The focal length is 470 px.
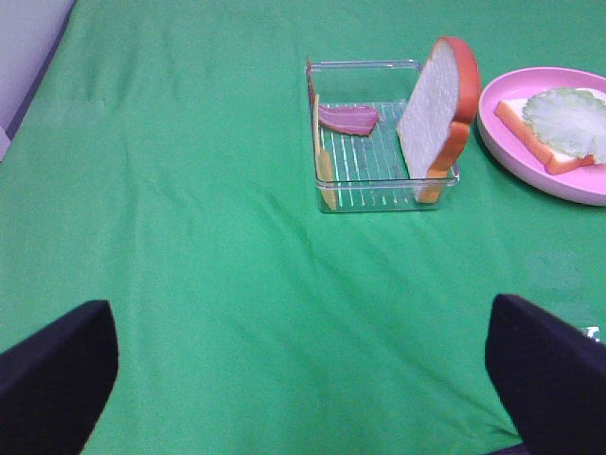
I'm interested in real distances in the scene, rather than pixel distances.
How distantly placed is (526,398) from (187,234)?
37.5 cm

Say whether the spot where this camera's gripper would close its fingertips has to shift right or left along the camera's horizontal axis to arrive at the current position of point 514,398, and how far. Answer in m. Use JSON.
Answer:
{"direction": "right", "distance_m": 0.049}

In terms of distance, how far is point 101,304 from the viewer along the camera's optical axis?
11.3 centimetres

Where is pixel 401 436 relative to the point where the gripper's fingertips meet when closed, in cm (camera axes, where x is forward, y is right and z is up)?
(21.3, 7.1, -13.1)

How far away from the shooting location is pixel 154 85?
1.935ft

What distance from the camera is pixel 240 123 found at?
21.56 inches

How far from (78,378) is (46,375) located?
1.2 centimetres

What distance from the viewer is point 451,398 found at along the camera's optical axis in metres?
0.35

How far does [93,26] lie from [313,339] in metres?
0.56

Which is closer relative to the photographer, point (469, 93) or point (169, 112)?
point (469, 93)

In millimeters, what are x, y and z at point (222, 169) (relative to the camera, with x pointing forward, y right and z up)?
(499, -84, 40)

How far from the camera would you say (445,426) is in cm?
33.9

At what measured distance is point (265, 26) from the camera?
684 mm

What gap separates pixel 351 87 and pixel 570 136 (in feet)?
0.81

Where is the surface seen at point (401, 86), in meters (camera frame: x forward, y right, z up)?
(0.583, 0.124, 0.149)

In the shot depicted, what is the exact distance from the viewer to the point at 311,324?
38.7 centimetres

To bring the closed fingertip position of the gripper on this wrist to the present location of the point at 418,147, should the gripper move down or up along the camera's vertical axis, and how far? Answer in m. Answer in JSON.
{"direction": "up", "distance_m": 0.091}

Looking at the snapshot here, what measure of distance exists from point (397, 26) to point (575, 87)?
25.5 centimetres

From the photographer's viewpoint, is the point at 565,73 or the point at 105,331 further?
the point at 565,73

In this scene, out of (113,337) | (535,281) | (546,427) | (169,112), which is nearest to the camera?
(546,427)

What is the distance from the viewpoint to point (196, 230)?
44.7 cm

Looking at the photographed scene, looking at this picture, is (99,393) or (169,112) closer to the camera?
(99,393)

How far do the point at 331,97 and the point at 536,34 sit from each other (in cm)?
33.7

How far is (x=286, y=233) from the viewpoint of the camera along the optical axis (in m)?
0.45

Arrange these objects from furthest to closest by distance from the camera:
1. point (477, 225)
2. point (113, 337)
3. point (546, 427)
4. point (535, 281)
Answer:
point (477, 225), point (535, 281), point (113, 337), point (546, 427)

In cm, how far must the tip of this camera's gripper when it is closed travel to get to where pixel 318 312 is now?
27.9

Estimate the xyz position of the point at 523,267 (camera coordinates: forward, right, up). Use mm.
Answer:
(425, 200, -55)
